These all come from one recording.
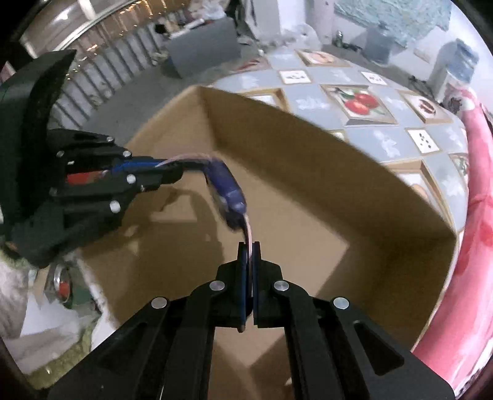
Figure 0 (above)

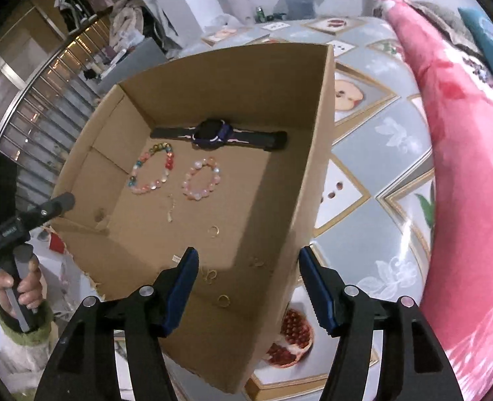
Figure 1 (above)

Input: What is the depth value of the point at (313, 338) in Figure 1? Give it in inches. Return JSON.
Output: {"value_in": 5.6}
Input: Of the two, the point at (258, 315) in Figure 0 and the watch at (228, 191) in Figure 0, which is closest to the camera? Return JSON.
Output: {"value": "point at (258, 315) in Figure 0"}
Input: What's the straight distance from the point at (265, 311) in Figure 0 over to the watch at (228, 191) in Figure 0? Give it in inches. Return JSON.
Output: {"value_in": 3.0}
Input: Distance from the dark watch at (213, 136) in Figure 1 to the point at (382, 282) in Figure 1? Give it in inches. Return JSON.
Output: {"value_in": 9.6}
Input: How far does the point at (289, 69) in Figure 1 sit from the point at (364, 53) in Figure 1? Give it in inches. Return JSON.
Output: {"value_in": 8.8}
